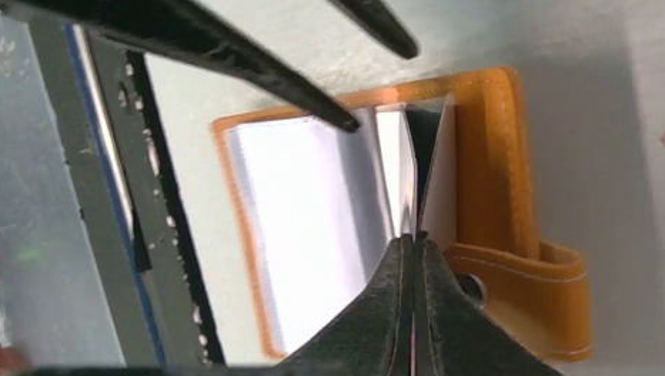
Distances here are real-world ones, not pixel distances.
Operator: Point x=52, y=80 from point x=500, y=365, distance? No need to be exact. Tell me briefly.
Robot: From point x=52, y=80 to point x=500, y=365 it is 39 cm.
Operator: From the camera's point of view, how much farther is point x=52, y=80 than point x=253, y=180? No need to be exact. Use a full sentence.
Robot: Along the optical axis, point x=52, y=80 is offset behind point x=253, y=180 by 17 cm.
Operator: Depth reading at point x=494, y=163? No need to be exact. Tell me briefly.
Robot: The range from the camera to point x=494, y=163 is 15 cm.
